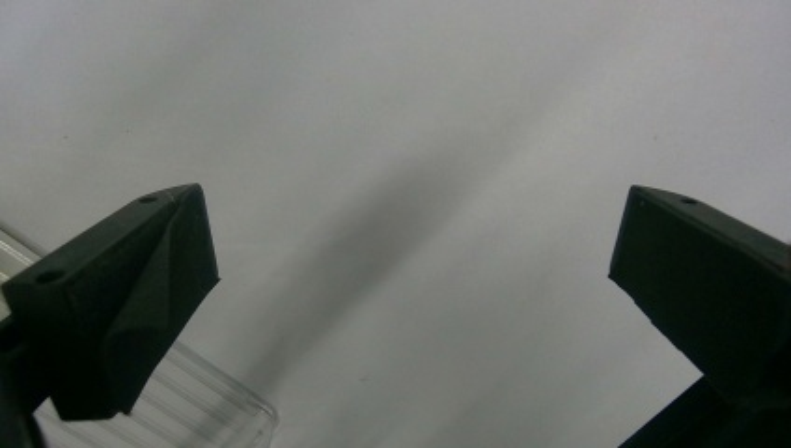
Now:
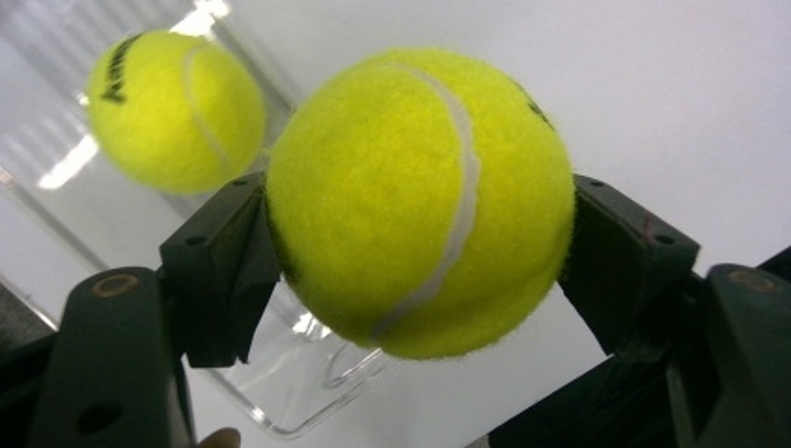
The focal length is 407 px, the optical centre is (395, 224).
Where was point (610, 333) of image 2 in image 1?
on the gripper
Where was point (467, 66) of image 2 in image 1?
out of view
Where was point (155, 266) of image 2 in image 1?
out of view
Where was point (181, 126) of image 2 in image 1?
out of view
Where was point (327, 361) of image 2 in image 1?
out of view
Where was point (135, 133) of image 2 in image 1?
out of view
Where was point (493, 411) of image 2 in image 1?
out of view
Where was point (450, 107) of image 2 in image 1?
out of view
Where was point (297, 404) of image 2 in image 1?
out of view
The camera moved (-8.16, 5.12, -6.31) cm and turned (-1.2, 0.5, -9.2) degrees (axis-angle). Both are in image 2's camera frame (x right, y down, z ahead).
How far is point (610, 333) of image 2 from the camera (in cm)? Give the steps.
In image 1: it moves with the camera, so can't triangulate
Depth by eye ≈ 8.6 cm
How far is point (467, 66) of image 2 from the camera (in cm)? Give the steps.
In image 1: out of view, so can't triangulate
Depth by eye ≈ 8.2 cm
